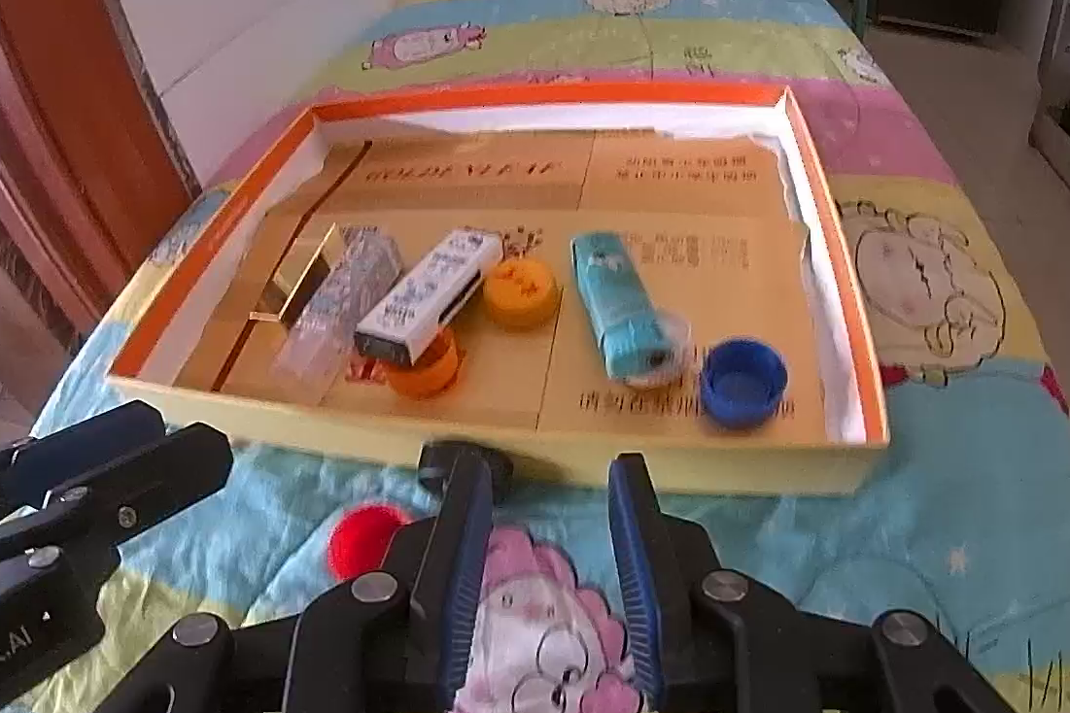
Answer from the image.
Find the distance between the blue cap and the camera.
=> Roughly 204 mm
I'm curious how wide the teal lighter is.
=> Roughly 22 mm
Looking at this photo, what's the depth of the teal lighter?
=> Roughly 196 mm
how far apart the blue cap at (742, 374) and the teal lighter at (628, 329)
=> Roughly 46 mm
